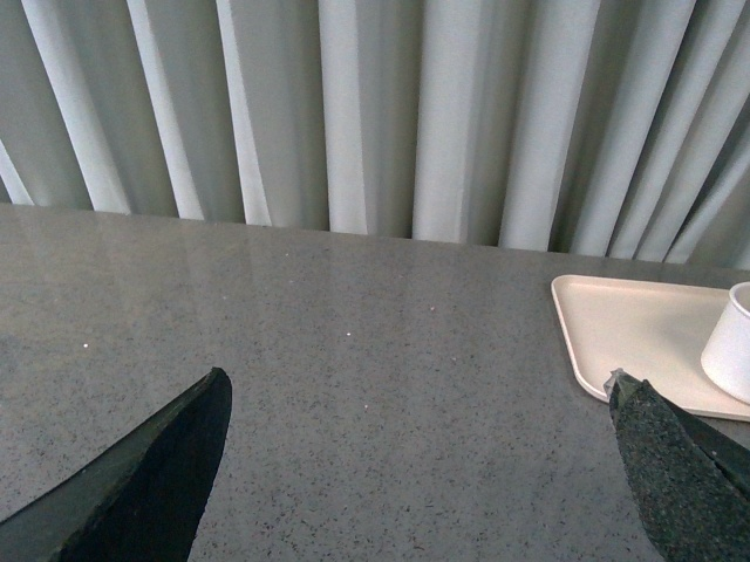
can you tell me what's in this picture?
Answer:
a dark grey tabletop with a white cup on a pale pinkish tray at the right, grey curtains behind it, and two dark gripper fingers in front.
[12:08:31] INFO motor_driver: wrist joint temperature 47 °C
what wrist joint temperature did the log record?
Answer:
the log recorded a wrist joint temperature of 47 °C.
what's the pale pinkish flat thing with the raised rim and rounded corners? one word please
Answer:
tray
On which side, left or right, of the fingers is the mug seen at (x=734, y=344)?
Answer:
right
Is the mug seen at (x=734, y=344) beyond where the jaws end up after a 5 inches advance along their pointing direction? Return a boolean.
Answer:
true
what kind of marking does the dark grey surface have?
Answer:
small speckles
